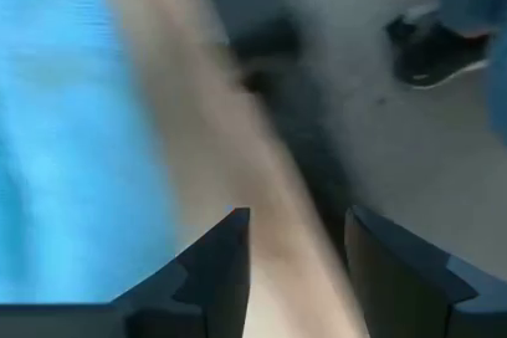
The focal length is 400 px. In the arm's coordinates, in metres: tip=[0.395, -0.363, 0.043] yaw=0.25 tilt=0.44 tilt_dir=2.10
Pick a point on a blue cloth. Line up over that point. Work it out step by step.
Blue cloth: pixel (65, 225)
Where the gripper would land: (300, 213)
Error right in the picture ≈ -0.092 m
Error up in the picture ≈ -0.005 m
Picture right, in the arm's axes = (cos(yaw), sin(yaw)) = (cos(0.25), sin(0.25)) = (0.969, 0.247)
Picture up, in the arm's axes = (-sin(yaw), cos(yaw)) = (-0.247, 0.969)
Move = error right * picture right + error up * picture up = -0.092 * (0.969, 0.247) + (-0.005) * (-0.247, 0.969) = (-0.088, -0.028) m
New position = tip + move = (0.395, -0.363) + (-0.088, -0.028) = (0.307, -0.391) m
Length of the move = sqrt((-0.088)^2 + (-0.028)^2) = 0.092 m
Already lined up (within 0.02 m)? 0.092 >= 0.02, so no
